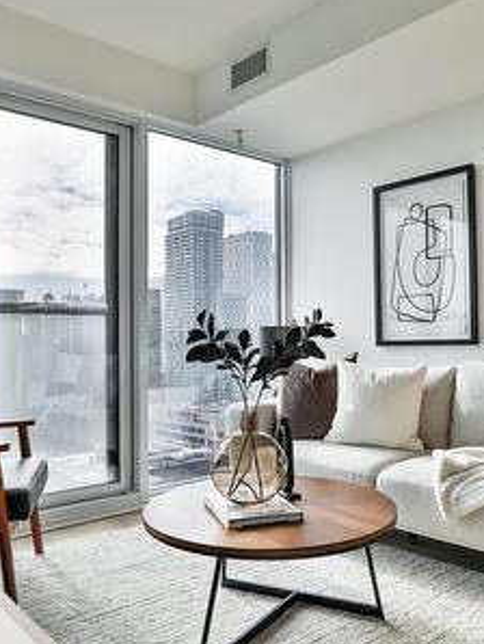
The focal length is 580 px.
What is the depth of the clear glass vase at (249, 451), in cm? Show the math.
Edge pixels: (254, 409), (254, 505)
True size ≈ 32.2 cm
Size in pixels = 505 - 409 = 96 px
Depth = focal length · true size / size in pixels = 580 · 32.2 / 96 = 194.5 cm
